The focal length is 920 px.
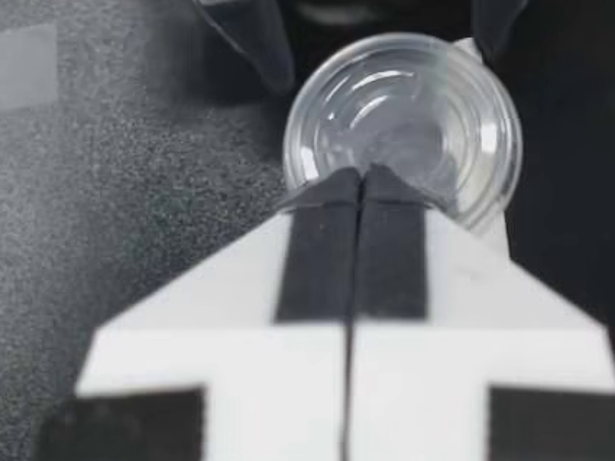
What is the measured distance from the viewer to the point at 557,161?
205 millimetres

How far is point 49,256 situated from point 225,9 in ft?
0.287

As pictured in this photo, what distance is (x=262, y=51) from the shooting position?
180 millimetres

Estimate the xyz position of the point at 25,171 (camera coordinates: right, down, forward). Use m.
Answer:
(-0.070, -0.015, 0.230)

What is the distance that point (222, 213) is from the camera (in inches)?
8.60

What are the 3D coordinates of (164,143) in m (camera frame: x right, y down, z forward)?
(-0.035, -0.021, 0.225)

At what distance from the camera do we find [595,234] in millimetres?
200

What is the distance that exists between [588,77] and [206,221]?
9.5 cm

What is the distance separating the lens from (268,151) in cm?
21.9

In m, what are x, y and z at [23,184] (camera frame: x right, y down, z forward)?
(-0.070, -0.011, 0.230)

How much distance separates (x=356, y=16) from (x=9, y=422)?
0.126 meters

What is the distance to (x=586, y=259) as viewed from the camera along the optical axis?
20.0 centimetres

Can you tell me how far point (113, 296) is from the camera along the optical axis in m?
0.220

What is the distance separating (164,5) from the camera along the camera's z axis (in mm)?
232

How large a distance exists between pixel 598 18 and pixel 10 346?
6.22 inches

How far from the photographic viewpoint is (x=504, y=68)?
0.211 metres

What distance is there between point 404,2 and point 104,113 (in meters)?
0.078

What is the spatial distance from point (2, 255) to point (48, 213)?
15 millimetres
